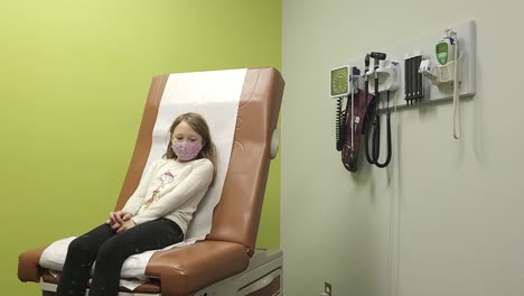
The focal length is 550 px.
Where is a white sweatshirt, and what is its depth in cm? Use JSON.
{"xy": [170, 191], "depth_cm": 235.1}
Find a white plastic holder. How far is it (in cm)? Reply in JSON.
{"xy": [442, 72], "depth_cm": 219.1}
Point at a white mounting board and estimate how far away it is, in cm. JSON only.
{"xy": [429, 53], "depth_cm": 229.5}
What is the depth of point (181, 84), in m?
2.731
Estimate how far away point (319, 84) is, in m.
3.141
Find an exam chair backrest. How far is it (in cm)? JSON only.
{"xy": [241, 163], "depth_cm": 242.9}
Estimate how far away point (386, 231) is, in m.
2.591
